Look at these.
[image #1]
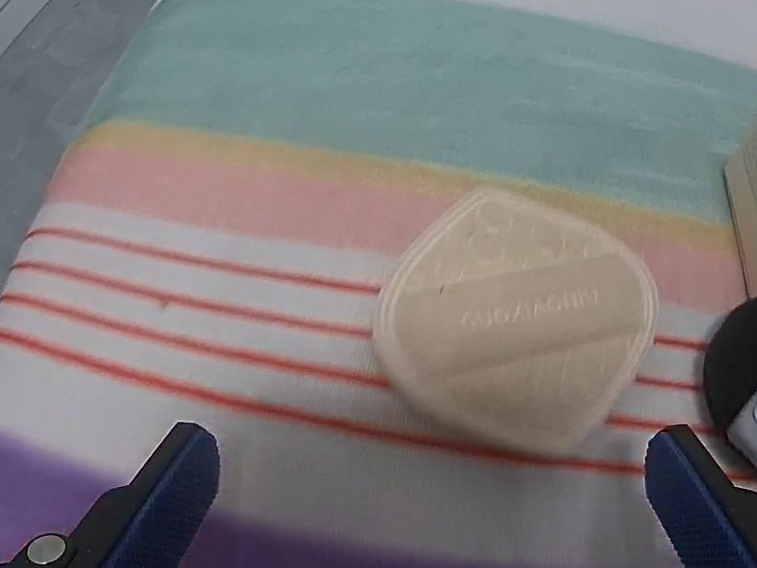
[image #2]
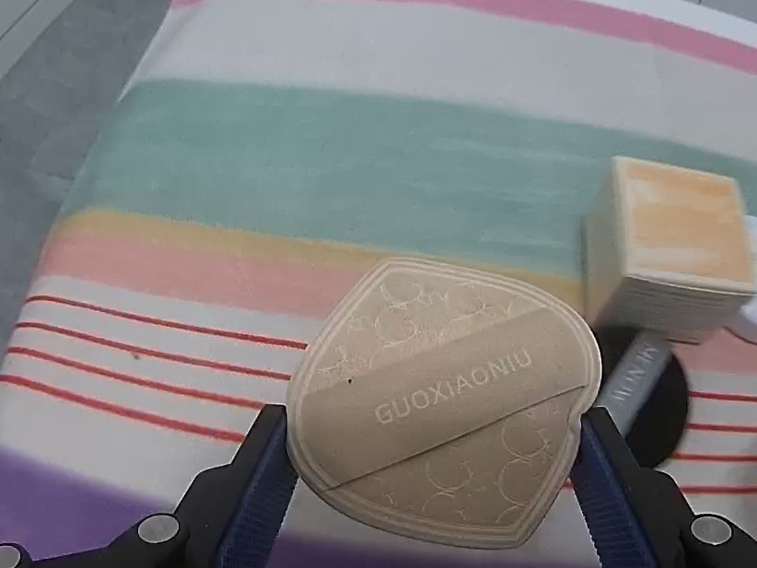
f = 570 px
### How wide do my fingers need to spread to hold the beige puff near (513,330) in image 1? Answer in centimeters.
It's about 6.2 centimeters across.

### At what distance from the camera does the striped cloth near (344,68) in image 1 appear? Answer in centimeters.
It's roughly 18.4 centimeters from the lens.

